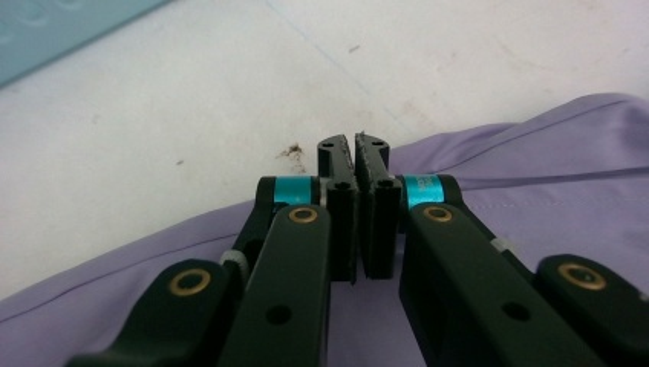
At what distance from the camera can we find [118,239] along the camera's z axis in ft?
0.373

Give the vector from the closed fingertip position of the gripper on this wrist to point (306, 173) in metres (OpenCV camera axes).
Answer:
(-0.015, -0.010, 0.009)

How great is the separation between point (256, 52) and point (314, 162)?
6.4 centimetres

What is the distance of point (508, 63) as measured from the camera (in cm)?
14.0

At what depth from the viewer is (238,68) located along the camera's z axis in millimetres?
146

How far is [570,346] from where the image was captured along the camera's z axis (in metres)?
0.045

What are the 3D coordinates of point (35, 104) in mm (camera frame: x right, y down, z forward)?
(-124, -34, 142)

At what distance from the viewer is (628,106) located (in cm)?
12.8

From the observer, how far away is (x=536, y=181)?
0.116m

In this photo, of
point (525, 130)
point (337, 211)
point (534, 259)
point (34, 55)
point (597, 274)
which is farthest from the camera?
point (34, 55)

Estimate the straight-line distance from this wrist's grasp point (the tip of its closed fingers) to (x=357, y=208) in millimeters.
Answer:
28

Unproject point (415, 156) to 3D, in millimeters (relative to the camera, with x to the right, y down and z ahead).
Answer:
(32, -9, 116)

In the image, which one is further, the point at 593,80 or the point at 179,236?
the point at 593,80

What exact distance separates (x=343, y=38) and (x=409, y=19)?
3.3 cm

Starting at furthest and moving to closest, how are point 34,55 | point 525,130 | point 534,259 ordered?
1. point 34,55
2. point 525,130
3. point 534,259

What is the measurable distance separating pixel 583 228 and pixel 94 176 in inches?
6.83

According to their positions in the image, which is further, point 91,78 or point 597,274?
point 91,78

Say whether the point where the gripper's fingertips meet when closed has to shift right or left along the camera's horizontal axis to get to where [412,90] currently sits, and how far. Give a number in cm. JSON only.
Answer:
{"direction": "right", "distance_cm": 2.7}

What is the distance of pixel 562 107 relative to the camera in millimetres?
129

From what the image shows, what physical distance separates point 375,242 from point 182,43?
132 mm

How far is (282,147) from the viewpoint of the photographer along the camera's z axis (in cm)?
12.7

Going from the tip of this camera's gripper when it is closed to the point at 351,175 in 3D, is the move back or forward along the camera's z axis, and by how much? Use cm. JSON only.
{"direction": "back", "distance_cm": 2.4}

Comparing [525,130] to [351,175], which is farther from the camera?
[525,130]

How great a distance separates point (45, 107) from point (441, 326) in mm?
173

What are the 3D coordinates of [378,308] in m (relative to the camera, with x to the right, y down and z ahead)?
(0.016, 0.036, 0.095)

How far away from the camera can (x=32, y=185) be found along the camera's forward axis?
12.5 centimetres
